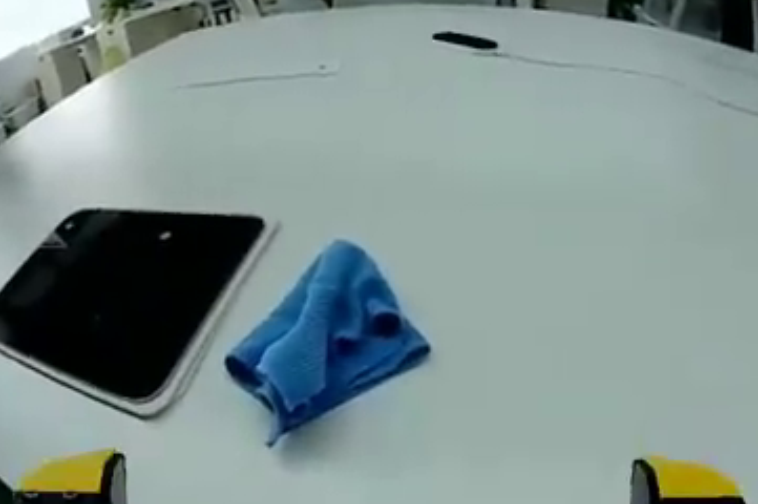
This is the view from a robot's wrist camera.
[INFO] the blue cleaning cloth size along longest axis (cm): 8.9
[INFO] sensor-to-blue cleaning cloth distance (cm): 20.2
